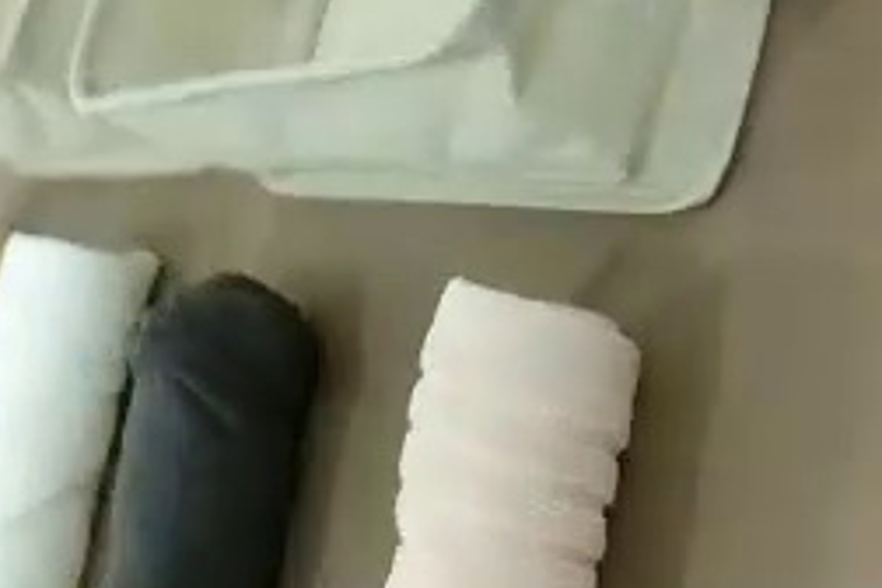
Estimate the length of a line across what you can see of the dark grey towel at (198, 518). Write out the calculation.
Actual size ≈ 7.4 cm
Endpoints: (115, 504), (284, 533)
Size in the image = √((284 - 115)² + (533 - 504)²) = 171 px
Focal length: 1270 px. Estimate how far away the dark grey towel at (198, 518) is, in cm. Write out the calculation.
Distance = focal length × actual size / size in the image = 1270 × 7.4 / 171 = 55.0 cm
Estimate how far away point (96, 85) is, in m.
0.547
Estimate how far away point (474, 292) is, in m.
0.411
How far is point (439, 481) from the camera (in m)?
0.406
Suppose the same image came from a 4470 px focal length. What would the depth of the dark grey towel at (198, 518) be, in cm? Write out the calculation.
Distance = focal length × actual size / size in the image = 4470 × 7.4 / 171 = 193.4 cm
